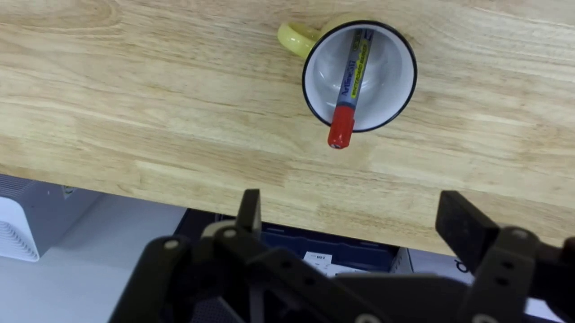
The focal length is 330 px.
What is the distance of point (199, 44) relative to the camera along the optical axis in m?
0.36

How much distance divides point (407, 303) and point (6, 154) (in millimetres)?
588

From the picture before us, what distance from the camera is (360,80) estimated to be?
301 millimetres

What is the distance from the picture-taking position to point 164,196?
489 mm

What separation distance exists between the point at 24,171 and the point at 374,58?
0.52 metres

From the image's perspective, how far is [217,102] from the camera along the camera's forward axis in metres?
0.40

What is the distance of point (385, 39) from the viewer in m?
0.33

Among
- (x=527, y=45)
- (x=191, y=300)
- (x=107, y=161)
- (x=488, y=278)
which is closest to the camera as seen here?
(x=488, y=278)

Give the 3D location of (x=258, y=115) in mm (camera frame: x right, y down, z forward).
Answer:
(-37, -58, 402)

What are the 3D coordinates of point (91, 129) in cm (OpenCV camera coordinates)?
(-26.2, -4.5, 43.7)

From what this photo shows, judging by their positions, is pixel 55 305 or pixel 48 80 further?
pixel 55 305

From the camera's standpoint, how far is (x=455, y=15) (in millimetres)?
323

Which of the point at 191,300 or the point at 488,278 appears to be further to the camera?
the point at 191,300

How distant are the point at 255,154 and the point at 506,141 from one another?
0.996 feet

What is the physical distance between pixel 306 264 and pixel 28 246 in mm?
1107

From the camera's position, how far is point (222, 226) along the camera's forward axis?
118 mm

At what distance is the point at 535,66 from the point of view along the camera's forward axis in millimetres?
341

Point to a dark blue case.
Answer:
(332, 244)
